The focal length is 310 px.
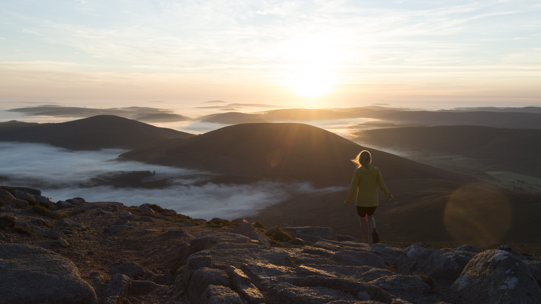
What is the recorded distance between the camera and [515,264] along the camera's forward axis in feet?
16.3

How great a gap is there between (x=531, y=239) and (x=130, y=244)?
107 feet

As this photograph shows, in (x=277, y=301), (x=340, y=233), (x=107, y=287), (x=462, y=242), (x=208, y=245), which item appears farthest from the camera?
(x=340, y=233)

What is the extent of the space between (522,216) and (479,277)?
37678 mm

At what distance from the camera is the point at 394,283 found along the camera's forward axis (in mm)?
5734

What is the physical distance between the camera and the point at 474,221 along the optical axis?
3559 centimetres

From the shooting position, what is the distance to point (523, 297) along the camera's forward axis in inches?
184

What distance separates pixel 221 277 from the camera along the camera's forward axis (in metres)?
5.72

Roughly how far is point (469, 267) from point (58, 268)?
310 inches

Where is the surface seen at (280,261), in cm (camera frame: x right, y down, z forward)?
(23, 251, 702)

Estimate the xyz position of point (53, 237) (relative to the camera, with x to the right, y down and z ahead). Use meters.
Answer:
(-6.89, 2.73, 9.75)

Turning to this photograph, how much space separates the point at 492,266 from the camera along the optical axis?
16.9 feet

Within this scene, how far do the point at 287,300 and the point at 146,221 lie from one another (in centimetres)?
1260

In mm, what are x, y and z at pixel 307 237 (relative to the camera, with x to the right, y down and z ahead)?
(1777, 4103, 14727)

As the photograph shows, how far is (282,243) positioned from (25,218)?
961cm

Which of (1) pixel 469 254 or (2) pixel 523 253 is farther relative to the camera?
(2) pixel 523 253

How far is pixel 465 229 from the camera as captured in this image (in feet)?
114

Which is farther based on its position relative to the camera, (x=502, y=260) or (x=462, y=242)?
(x=462, y=242)

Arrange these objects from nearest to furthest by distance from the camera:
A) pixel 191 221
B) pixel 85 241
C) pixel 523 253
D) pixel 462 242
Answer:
pixel 85 241 → pixel 523 253 → pixel 191 221 → pixel 462 242

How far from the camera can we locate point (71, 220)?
13.1 metres

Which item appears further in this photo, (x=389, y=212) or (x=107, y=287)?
(x=389, y=212)

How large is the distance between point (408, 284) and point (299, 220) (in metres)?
66.9

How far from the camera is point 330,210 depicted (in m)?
75.4
